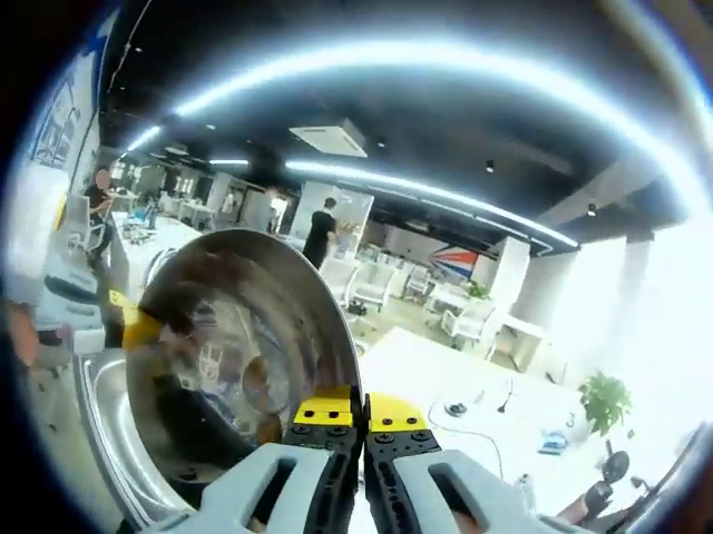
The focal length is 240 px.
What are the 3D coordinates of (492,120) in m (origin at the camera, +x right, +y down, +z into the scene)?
(1.319, -1.621, 1.826)

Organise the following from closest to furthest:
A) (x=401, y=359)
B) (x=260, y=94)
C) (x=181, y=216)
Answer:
(x=401, y=359)
(x=260, y=94)
(x=181, y=216)

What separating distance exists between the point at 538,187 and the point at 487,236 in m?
2.608

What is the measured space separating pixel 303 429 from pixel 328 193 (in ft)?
16.901

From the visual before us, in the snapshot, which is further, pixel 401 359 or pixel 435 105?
pixel 435 105

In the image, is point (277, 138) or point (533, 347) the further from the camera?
point (277, 138)

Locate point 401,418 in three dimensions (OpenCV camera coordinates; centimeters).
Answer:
(1.3, 5.4, 7.6)

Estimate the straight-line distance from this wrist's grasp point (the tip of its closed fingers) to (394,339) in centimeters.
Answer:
121.6

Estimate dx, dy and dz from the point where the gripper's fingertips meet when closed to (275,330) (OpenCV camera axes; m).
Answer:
(-0.067, -0.021, 0.005)

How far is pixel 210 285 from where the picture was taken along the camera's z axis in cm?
13.8

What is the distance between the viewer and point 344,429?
6.8cm

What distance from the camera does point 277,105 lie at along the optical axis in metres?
2.448

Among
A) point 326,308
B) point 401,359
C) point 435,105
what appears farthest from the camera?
point 435,105

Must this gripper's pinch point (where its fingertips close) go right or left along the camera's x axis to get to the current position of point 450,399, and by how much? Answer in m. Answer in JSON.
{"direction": "right", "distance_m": 0.316}

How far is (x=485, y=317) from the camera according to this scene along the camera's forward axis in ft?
8.898

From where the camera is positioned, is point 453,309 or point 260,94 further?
point 453,309

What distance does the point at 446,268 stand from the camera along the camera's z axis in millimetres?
5338

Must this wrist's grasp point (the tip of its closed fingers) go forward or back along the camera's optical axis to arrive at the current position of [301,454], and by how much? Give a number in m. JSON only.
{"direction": "back", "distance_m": 0.075}

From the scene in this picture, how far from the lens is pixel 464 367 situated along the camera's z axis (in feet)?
3.716

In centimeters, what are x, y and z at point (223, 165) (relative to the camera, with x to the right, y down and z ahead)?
(-359.6, -274.5, 463.5)

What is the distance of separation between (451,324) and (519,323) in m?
1.677

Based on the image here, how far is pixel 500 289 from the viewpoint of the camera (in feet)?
16.641

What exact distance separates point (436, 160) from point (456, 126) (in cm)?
96.3

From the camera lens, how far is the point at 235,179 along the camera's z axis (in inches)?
181.22

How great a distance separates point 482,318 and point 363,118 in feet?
9.841

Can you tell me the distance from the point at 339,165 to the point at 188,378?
186.10 inches

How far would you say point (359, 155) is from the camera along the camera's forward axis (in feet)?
11.083
